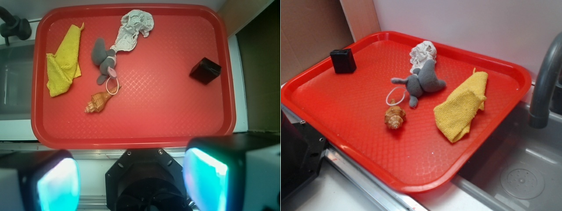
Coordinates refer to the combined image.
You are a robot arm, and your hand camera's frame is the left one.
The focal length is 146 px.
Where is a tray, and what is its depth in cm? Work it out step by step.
Position in the image: (131, 132)
Edges: (33, 76), (231, 76)
Size in the image = 231 − 33 = 198 px
Real size ≈ 42.4 cm
Depth = focal length × real size / size in the image = 146 × 42.4 / 198 = 31.3 cm
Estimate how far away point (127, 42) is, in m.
0.311
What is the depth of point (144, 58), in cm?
31.3
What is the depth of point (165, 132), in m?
0.301
